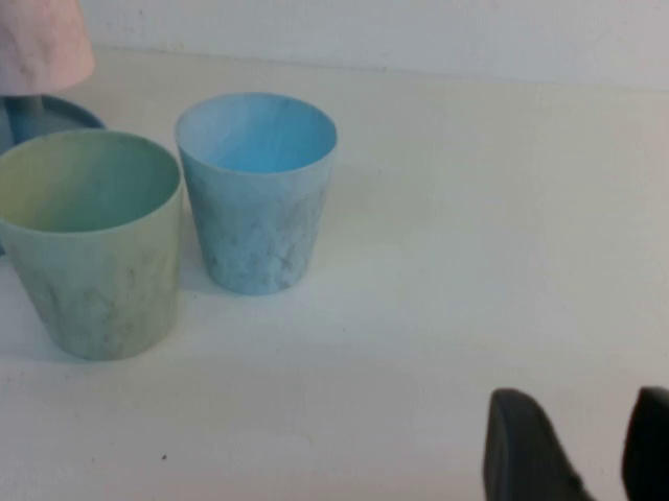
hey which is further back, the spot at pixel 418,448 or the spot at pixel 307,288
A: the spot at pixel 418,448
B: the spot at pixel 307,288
B: the spot at pixel 307,288
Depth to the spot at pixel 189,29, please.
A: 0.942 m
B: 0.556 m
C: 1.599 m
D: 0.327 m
B: 0.556 m
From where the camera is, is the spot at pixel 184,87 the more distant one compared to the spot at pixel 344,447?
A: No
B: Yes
B: Yes
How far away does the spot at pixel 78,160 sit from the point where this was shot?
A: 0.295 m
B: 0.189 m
A: 0.295 m
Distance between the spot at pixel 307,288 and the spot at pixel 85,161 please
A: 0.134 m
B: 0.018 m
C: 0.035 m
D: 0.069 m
A: 0.134 m
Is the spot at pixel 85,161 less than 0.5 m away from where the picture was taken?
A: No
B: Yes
B: Yes
